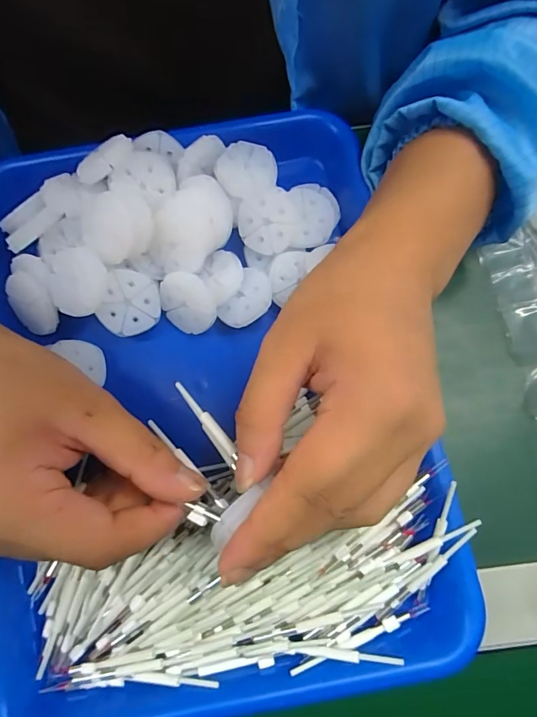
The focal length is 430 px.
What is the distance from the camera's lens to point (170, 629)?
221 millimetres

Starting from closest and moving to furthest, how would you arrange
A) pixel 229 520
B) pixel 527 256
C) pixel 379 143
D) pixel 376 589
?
1. pixel 229 520
2. pixel 376 589
3. pixel 379 143
4. pixel 527 256

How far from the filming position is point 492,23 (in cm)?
24.3

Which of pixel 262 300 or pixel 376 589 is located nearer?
pixel 376 589

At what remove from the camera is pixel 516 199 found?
8.88 inches

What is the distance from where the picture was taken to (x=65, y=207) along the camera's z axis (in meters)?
0.264

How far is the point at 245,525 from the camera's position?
16.3cm

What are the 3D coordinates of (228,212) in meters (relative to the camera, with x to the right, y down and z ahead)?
(-0.024, -0.087, 0.261)

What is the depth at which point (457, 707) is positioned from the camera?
0.645 meters

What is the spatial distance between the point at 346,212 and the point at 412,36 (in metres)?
0.103

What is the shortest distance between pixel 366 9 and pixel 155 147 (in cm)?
14.2

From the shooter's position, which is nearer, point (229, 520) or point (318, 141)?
point (229, 520)

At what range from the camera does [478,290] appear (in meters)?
0.290

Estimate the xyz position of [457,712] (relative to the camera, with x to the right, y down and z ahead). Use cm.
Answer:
(28.3, 53.1, 63.9)

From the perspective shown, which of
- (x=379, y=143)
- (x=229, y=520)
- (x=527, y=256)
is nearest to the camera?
(x=229, y=520)

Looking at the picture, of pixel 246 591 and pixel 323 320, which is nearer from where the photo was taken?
pixel 323 320

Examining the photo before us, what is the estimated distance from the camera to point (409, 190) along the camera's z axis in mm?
211

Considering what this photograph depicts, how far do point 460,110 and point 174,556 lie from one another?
271 millimetres

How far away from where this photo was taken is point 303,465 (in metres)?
0.158

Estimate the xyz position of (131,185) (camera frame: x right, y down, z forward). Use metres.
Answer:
(-0.083, -0.104, 0.266)

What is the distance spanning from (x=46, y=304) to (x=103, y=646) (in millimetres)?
189

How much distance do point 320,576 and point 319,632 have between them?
0.028 m

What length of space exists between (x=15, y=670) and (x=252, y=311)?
0.225 m
